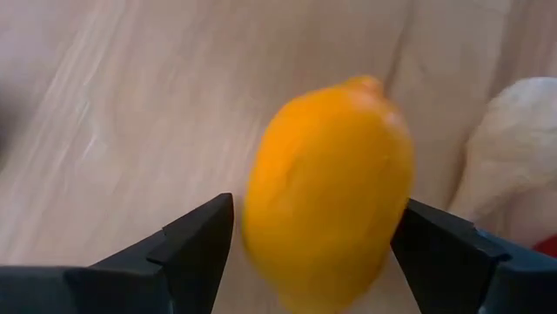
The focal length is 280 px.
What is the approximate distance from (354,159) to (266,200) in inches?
1.10

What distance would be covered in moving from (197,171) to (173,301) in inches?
2.52

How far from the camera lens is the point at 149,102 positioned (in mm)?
124

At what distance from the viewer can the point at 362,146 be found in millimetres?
78

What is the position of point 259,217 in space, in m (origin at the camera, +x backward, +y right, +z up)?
(-0.086, -0.006, -0.017)

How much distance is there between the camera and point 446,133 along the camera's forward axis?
12.7 centimetres

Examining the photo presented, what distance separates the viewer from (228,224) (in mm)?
100

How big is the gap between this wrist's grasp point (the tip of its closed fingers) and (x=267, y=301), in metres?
0.041

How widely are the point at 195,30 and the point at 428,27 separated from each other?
112 mm

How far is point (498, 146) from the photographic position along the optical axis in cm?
10.5

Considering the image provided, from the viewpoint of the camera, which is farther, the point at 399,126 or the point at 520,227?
the point at 520,227

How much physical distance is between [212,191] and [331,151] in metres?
0.060

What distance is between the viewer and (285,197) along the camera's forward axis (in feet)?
0.266

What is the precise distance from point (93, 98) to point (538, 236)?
7.98 inches

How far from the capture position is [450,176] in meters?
0.123

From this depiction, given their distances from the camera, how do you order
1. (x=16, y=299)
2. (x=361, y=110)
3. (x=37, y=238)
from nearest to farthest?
(x=16, y=299) → (x=361, y=110) → (x=37, y=238)

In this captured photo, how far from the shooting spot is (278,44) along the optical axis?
0.131m

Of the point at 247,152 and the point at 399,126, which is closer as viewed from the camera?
the point at 399,126

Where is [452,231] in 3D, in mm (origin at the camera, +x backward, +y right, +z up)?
(-70, 43, -18)

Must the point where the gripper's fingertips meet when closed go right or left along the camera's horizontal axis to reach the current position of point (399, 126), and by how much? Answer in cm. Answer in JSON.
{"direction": "right", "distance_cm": 2.5}

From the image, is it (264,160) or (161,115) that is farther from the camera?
(161,115)

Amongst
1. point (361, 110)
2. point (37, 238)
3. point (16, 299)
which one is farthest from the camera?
point (37, 238)

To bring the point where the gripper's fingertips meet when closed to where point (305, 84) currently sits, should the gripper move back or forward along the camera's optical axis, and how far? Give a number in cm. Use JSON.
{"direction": "forward", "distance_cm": 1.9}

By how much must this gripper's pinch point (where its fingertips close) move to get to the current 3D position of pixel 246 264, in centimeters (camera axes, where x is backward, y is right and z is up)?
(-0.5, -2.4, -2.4)

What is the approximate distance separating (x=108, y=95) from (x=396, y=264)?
144mm

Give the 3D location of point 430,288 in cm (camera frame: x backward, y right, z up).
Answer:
(-7.6, 4.1, -3.5)

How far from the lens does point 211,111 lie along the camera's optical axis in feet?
0.408
